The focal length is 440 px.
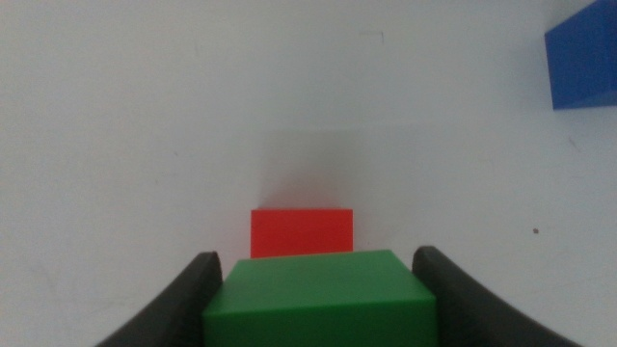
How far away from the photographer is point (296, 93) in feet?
0.872

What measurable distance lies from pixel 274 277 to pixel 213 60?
0.172m

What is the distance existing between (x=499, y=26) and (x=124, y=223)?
0.258 metres

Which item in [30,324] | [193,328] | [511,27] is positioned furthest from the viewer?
[511,27]

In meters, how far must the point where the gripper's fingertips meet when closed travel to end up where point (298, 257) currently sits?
0.046

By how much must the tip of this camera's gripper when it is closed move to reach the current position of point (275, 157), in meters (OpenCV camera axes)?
(-0.024, -0.041, 0.142)

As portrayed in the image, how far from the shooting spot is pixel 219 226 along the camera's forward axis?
0.255 metres

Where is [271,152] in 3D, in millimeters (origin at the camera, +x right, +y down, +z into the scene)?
(-22, -13, 261)

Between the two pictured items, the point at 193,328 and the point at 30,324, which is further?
the point at 30,324

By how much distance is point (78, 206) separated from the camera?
0.822 feet

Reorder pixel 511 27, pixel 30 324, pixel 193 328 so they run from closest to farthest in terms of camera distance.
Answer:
1. pixel 193 328
2. pixel 30 324
3. pixel 511 27

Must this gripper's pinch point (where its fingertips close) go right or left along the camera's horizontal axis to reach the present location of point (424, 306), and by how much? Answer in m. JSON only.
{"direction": "right", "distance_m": 0.022}

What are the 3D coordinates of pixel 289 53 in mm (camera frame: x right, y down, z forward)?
(-11, -73, 267)

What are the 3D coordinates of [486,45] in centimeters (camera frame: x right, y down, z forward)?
(11.2, -8.1, 27.6)

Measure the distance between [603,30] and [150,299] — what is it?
281 millimetres

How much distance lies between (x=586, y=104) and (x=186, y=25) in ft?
0.782

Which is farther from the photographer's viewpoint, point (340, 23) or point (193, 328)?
point (340, 23)

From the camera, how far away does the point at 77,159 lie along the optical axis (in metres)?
0.252

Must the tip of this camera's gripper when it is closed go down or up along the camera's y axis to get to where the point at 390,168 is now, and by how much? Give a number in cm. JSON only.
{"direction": "up", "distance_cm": 3.5}

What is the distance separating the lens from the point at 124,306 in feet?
0.813

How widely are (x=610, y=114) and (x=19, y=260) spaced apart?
363mm

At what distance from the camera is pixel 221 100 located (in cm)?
26.0

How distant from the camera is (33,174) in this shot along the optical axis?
250mm

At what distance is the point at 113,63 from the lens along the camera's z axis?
0.845 feet

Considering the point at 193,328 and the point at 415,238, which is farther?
the point at 415,238

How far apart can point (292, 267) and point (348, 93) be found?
0.151m

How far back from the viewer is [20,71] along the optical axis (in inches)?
9.99
